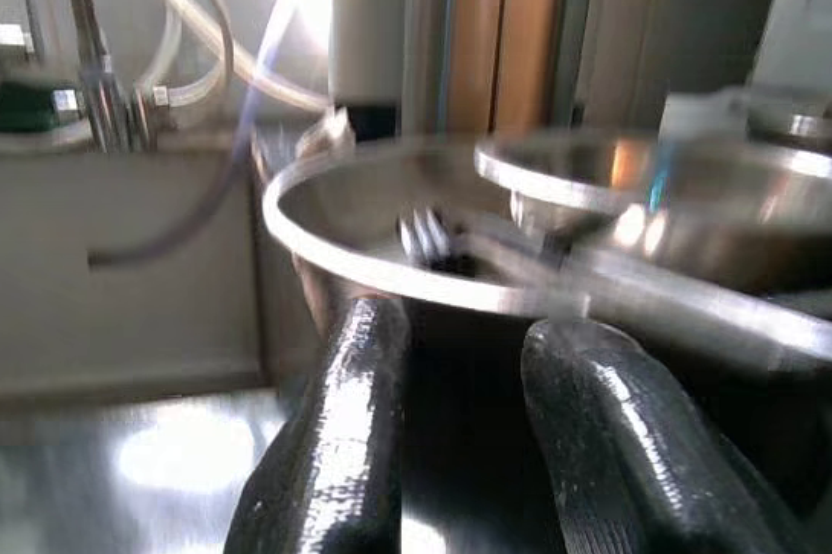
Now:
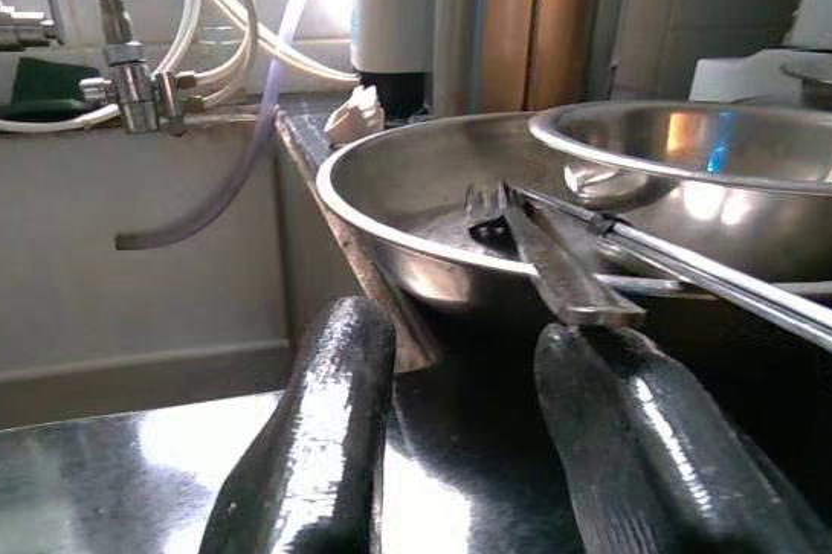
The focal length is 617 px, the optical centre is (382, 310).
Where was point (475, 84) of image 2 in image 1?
[442, 113]
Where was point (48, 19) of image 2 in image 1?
[28, 41]
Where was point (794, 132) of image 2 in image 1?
[731, 167]
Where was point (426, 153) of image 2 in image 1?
[383, 180]
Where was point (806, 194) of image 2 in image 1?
[723, 228]
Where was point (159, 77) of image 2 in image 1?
[134, 100]
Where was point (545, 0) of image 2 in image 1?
[508, 35]
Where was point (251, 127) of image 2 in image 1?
[227, 149]
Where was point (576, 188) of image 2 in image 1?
[518, 219]
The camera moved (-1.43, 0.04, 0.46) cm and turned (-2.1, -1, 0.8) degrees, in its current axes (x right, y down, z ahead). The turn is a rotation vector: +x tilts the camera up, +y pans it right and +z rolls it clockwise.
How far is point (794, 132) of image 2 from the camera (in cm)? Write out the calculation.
In image 1: (731, 167)
Lens distortion: small
Corrected for the turn = (731, 167) rotated by (2.1, 1, -0.8) degrees = (747, 136)
Shift in x = 747 - 794 = -47 px
Pixels from centre = 747 - 382 = 365 px
Depth = (focal length * move right - pixels from centre * move ahead) / shift = (617 * (-1.43) - 365 * 0.46) / (-47) = (-882.31 - 167.9) / (-47) = -1050.21 / (-47) = 22.3 cm
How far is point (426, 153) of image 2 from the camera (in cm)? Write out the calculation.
In image 1: (383, 180)
Lens distortion: small
Corrected for the turn = (383, 180) rotated by (2.1, 1, -0.8) degrees = (392, 156)
Shift in x = 392 - 426 = -34 px
Pixels from centre = 392 - 382 = 10 px
Depth = (focal length * move right - pixels from centre * move ahead) / shift = (617 * (-1.43) - 10 * 0.46) / (-34) = (-882.31 - 4.6) / (-34) = -886.91 / (-34) = 26.1 cm
